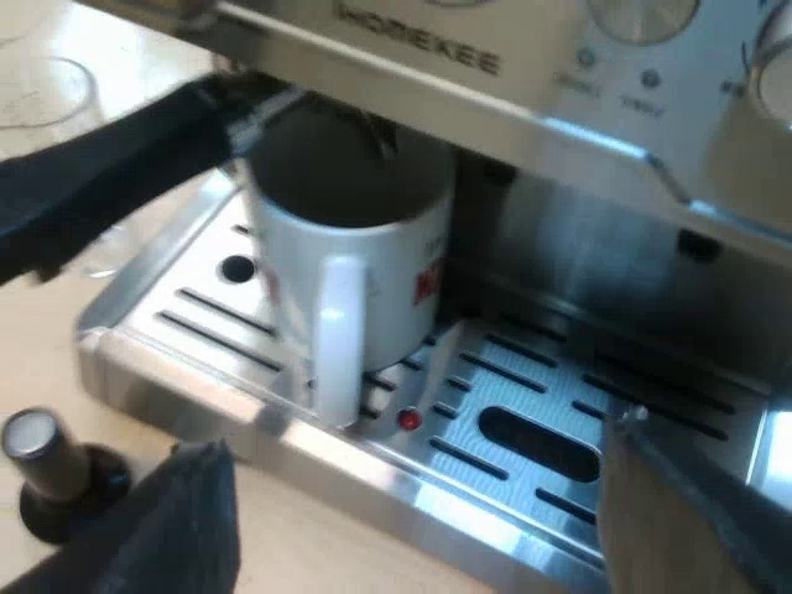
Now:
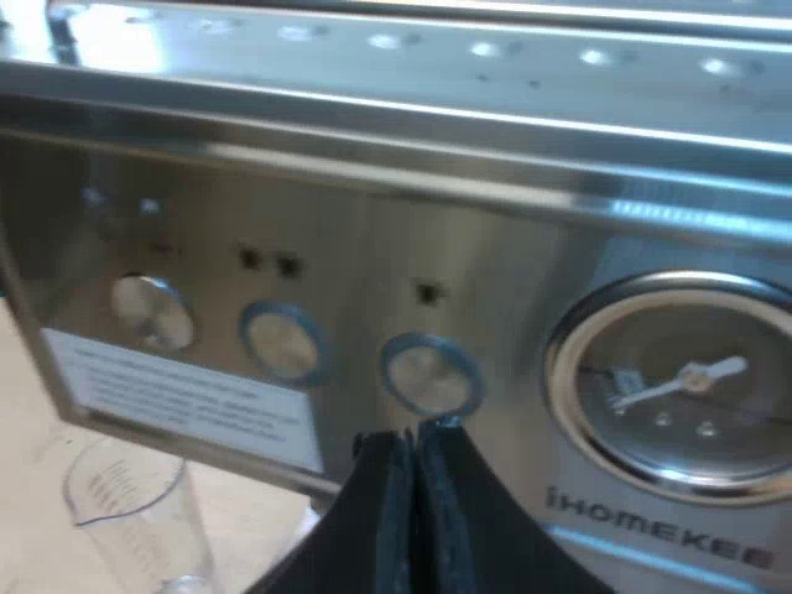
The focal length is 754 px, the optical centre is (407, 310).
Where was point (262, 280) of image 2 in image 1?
out of view
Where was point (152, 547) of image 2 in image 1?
hidden
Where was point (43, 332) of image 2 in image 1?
out of view
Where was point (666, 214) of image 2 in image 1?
out of view
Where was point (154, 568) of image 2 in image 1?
hidden
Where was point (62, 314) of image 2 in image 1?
out of view
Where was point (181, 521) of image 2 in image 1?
hidden
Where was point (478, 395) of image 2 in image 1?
out of view
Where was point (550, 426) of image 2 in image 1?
out of view
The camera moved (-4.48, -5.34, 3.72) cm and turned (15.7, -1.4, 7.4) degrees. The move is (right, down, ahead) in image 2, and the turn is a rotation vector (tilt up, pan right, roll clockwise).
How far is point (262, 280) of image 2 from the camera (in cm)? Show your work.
Match in image 1: out of view, so can't triangulate
Depth by eye ~ 14.0 cm
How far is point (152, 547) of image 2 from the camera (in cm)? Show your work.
Match in image 1: hidden, so can't triangulate
Depth by eye ~ 34.4 cm
